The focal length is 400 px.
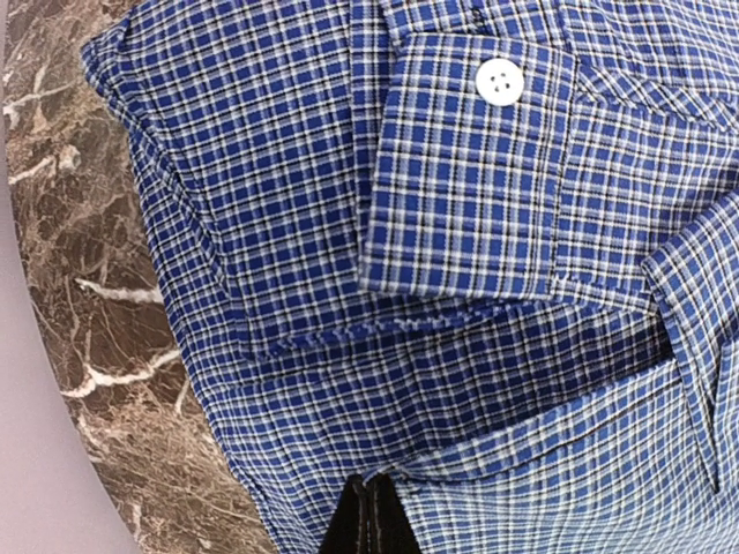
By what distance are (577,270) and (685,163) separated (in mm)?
51

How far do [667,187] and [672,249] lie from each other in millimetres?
19

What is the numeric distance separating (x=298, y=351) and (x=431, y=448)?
0.175ft

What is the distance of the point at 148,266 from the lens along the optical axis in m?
0.139

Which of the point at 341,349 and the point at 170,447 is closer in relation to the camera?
the point at 341,349

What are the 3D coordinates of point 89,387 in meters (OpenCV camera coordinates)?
(-0.134, 0.054, 0.160)

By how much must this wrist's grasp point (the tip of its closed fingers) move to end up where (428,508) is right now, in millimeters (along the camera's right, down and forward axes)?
(19, 16, 13)

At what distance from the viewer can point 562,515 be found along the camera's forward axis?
10.3cm

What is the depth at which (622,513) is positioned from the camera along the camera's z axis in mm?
100

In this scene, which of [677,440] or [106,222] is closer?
[677,440]

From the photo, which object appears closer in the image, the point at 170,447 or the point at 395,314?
the point at 395,314

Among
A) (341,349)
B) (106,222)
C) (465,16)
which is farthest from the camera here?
(106,222)

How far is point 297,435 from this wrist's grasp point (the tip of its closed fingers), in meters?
0.039

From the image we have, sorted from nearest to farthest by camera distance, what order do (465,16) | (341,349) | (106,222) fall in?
1. (465,16)
2. (341,349)
3. (106,222)

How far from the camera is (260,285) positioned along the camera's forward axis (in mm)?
118

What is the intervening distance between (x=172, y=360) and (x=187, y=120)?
9.2 centimetres

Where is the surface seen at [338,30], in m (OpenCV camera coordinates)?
(-0.006, -0.071, 0.098)

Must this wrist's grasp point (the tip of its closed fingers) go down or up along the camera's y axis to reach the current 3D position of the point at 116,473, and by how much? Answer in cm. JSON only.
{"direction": "down", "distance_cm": 5.2}

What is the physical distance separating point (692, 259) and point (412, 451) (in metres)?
0.107

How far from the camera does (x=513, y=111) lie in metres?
0.092

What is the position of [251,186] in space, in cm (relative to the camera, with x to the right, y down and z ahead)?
(-3.2, -2.7, 11.3)

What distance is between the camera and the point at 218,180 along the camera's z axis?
11.3 cm

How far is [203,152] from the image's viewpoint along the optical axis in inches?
4.40

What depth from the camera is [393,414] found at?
0.120m

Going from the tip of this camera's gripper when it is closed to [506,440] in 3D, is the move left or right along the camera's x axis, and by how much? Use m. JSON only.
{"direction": "right", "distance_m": 0.038}

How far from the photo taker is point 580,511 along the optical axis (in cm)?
10.1

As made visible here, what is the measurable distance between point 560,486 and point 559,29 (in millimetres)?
135
